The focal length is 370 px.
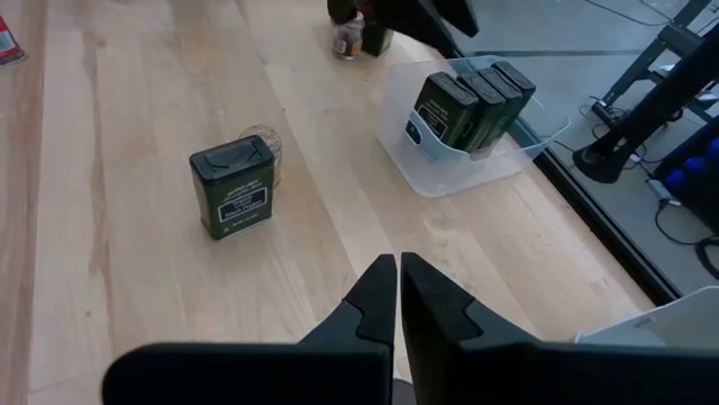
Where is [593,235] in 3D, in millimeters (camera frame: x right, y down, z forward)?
(279, 38, 434)

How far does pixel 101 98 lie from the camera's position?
386 mm

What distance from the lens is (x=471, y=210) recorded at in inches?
16.18

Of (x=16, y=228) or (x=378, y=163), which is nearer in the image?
(x=16, y=228)

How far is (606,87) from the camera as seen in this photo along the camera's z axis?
2634 millimetres

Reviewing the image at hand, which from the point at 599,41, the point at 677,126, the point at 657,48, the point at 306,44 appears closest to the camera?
the point at 306,44

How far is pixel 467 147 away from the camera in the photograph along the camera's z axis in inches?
17.50

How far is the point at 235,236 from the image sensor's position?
325 mm

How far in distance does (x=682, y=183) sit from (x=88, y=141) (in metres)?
2.697

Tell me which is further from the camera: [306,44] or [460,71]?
[306,44]

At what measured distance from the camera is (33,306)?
0.256m

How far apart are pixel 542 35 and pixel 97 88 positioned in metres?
3.329

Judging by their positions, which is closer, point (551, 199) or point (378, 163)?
point (378, 163)

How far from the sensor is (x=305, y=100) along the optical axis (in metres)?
0.460

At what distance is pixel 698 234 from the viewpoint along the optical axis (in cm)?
189.6

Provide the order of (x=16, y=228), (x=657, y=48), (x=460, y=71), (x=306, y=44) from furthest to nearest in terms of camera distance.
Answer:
(x=657, y=48) > (x=306, y=44) > (x=460, y=71) > (x=16, y=228)

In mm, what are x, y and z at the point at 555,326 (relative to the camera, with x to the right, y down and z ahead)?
(184, 117, 344)

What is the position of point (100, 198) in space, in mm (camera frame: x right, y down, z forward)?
(-230, -5, 317)

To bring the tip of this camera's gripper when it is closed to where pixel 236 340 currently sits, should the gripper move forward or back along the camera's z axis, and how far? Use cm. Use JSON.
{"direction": "forward", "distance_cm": 16.5}

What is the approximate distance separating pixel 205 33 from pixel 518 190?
0.468 meters

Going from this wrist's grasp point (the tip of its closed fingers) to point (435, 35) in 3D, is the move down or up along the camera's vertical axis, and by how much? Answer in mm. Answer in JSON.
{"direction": "up", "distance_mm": 170}

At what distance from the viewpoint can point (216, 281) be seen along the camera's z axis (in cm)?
29.7

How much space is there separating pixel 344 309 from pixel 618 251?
46.1 centimetres

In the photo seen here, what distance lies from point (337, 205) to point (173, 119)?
0.202m

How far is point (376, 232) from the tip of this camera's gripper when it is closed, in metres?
0.255

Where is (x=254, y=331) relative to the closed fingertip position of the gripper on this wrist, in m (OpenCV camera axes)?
(-0.094, 0.080, 0.171)

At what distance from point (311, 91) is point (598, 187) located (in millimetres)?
2002
